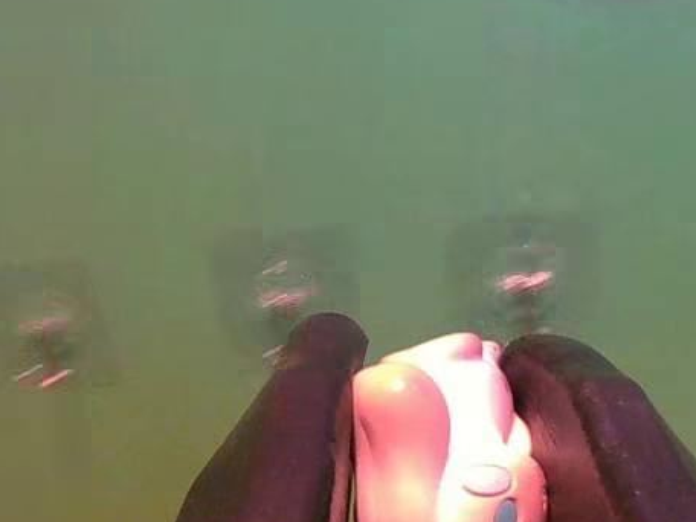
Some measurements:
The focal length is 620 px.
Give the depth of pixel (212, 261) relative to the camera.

It's 9.1 in away.

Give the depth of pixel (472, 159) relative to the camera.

It's 8.2 in away.

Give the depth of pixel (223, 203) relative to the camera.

It's 8.8 in away.

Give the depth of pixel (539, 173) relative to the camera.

It's 8.1 in away.

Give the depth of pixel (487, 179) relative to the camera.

It's 8.2 in away.

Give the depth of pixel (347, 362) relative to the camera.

It's 3.3 in away.

